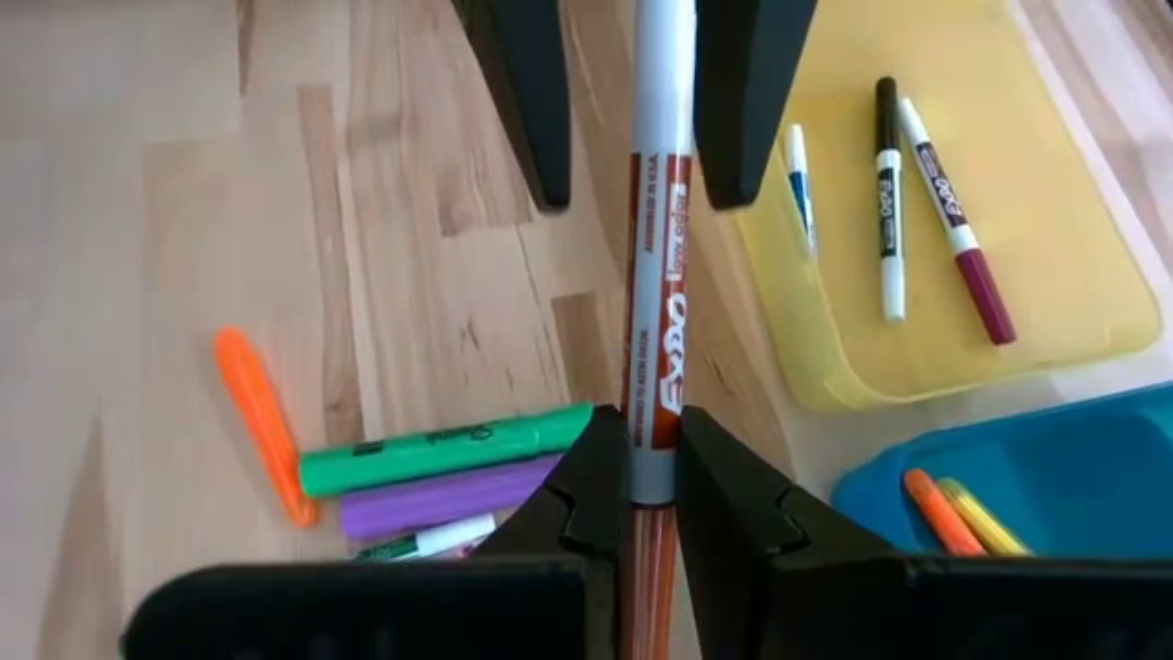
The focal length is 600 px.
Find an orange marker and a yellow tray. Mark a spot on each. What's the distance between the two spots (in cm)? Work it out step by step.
Orange marker: at (239, 360), depth ≈ 24.7 cm
Yellow tray: at (1106, 329), depth ≈ 23.5 cm
Difference across the image ≈ 35.3 cm
Depth difference = 24.7 - 23.5 = 1.2 cm
Distance = sqrt(difference across the image^2 + depth difference^2) = sqrt(35.3^2 + 1.2^2) = 35.3 cm
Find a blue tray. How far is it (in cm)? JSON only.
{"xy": [1065, 466], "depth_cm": 26.3}
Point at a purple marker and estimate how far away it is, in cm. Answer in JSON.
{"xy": [426, 503], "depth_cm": 23.1}
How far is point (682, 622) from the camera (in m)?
0.23
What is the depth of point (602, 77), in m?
0.31
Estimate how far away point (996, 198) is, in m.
0.29
